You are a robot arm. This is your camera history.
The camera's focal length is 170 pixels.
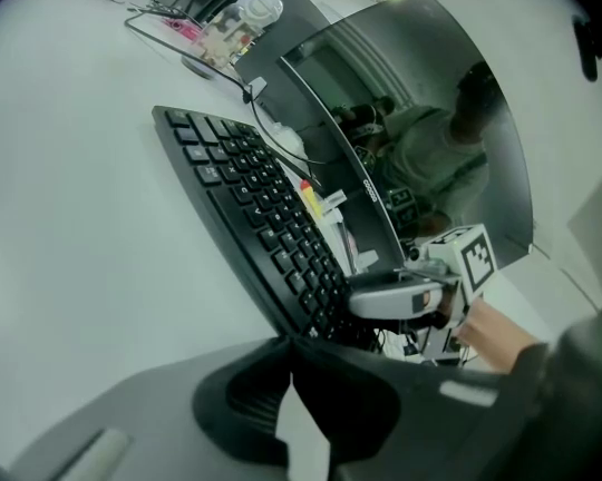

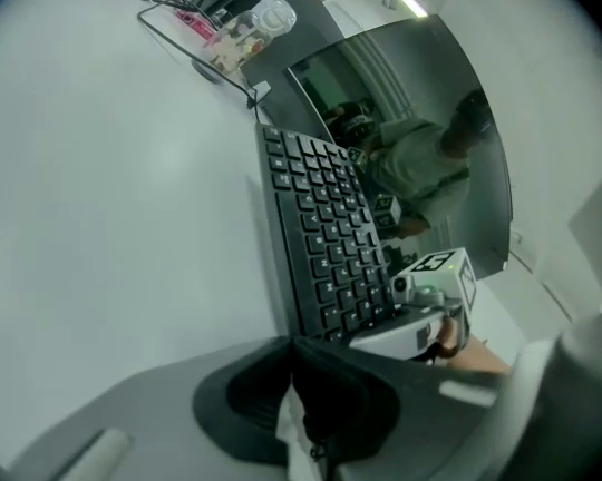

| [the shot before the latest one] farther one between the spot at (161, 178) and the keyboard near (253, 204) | the keyboard near (253, 204) |
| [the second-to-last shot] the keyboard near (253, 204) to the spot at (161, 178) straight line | 7 cm |
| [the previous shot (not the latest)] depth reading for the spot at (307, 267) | 14 cm |
